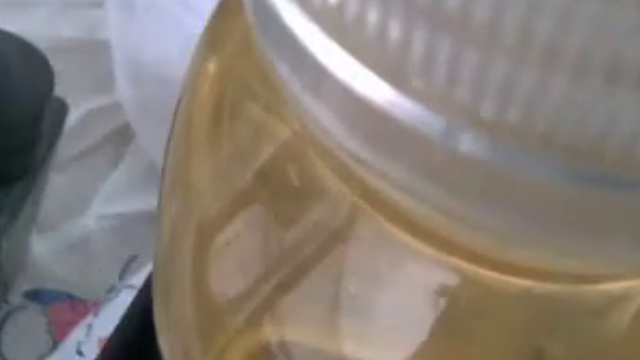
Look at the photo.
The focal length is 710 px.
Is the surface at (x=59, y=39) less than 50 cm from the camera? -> Yes.
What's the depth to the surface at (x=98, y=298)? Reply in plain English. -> The surface at (x=98, y=298) appears at a camera distance of 30.9 cm.
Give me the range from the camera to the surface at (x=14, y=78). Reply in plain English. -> The range from the camera to the surface at (x=14, y=78) is 19.2 cm.
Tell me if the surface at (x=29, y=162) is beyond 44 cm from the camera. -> No.
